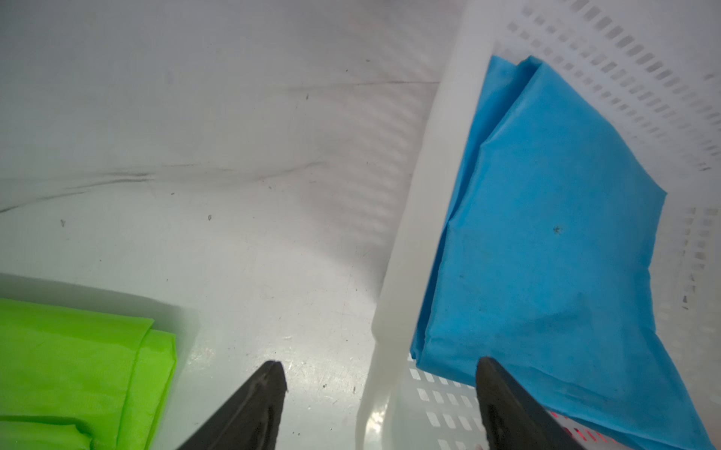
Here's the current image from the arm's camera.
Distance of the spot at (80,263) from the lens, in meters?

Roughly 0.145 meters.

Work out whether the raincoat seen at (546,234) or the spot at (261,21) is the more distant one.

It's the raincoat seen at (546,234).

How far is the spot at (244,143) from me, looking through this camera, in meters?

I'd say 0.166 meters.

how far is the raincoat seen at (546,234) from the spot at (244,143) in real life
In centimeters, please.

They're about 23.2 centimeters apart.

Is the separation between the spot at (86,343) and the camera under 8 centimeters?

No.

